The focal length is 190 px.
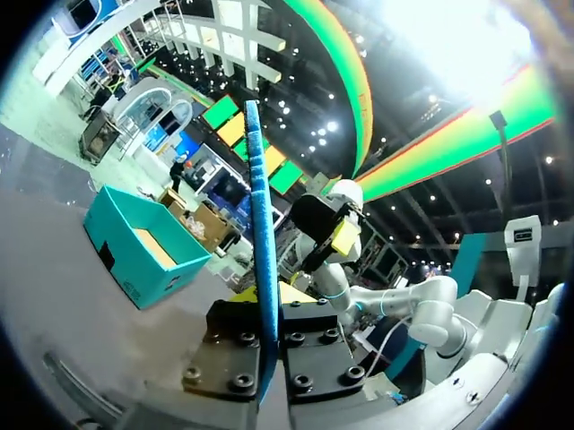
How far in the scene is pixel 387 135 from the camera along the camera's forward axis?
4560 millimetres

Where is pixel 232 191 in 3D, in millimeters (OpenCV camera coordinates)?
(-1691, -818, 6556)

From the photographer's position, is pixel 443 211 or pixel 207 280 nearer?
pixel 207 280

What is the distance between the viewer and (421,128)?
354.3 centimetres

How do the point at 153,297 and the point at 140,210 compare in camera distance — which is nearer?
the point at 153,297

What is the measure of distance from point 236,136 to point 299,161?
9.032 feet

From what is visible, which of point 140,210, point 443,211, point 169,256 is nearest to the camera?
point 140,210

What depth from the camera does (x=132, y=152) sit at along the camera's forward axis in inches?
162.14

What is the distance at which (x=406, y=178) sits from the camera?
161.89 inches

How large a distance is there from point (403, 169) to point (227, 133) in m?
5.98

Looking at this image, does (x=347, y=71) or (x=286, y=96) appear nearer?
(x=347, y=71)

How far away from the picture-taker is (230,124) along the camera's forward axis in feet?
21.32

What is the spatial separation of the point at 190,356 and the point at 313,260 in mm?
362

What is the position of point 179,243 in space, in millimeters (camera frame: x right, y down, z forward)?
(-401, 115, 676)

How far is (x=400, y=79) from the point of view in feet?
9.43

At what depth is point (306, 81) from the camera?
4.50 m

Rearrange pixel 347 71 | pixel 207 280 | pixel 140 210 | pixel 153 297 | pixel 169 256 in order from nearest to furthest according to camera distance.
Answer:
pixel 153 297 < pixel 140 210 < pixel 169 256 < pixel 207 280 < pixel 347 71

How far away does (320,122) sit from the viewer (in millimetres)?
5529

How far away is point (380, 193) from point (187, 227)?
16.841ft

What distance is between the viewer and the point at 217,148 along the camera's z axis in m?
6.68

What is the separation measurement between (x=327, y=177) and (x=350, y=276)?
5.56 m

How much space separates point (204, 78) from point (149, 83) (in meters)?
3.06

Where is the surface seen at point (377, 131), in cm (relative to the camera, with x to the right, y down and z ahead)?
(285.4, -245.8, 470.3)
